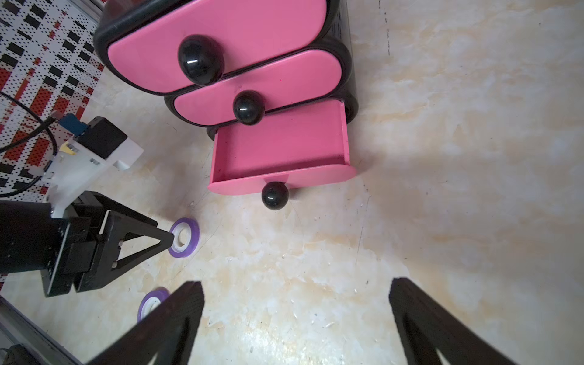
Question: Along the viewing direction, how far away is point x=369, y=230? In meters, please.
Answer: Roughly 0.221 meters

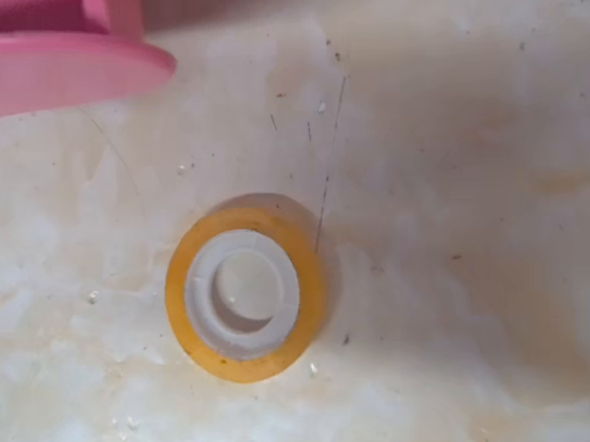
Question: Along the viewing direction, how far away is point x=492, y=168? In meters, please.
Answer: Roughly 0.172 meters

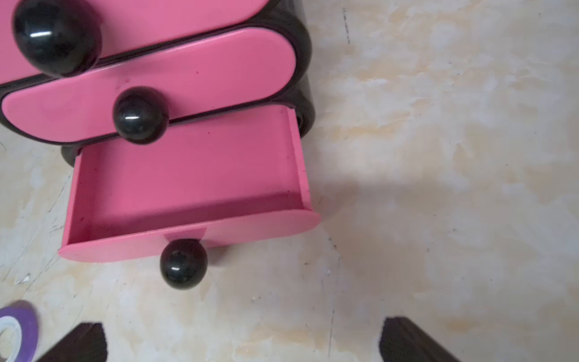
Question: Along the viewing direction, how far away is point x=85, y=141? In meters, please.
Answer: Roughly 0.192 meters

